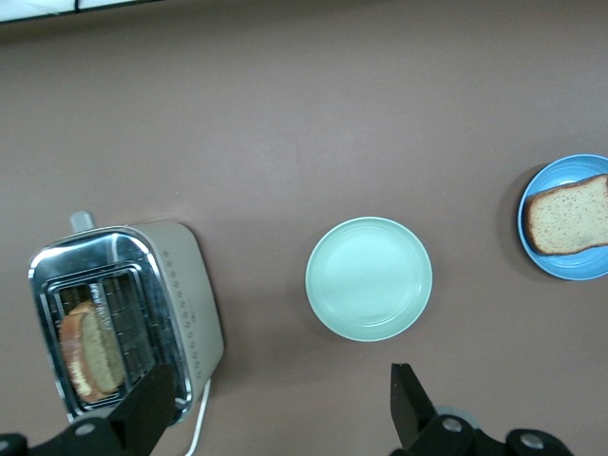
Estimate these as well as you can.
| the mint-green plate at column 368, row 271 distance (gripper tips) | 443 millimeters |
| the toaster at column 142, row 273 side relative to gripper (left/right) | Left |
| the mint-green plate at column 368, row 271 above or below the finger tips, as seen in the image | Above |
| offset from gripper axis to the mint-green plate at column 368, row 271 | Right: 108 millimeters, down: 38 millimeters |
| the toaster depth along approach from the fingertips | 253 millimeters |
